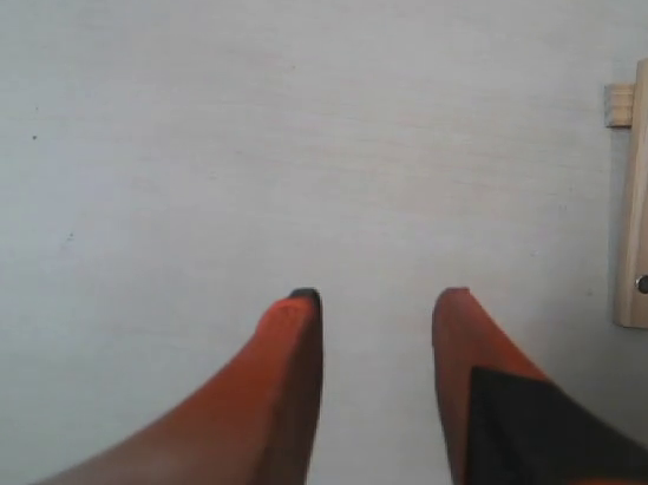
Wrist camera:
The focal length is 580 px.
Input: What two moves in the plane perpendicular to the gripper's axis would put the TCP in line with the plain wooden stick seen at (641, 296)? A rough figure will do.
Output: 11cm to the right; 6cm down.
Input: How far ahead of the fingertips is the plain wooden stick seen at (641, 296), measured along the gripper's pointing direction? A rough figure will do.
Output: 10cm.
